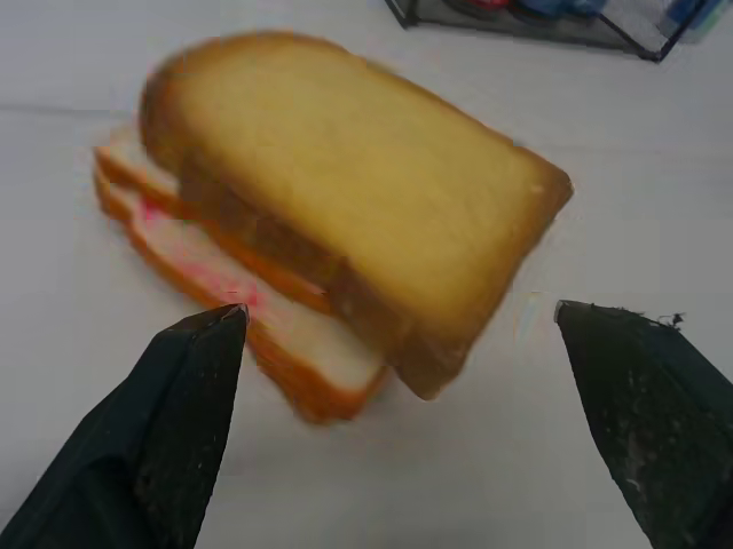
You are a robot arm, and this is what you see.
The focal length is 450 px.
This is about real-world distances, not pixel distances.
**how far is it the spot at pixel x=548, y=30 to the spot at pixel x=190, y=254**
443 millimetres.

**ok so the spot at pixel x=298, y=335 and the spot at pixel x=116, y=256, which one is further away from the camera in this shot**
The spot at pixel x=116, y=256.

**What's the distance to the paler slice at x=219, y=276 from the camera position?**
149 millimetres.

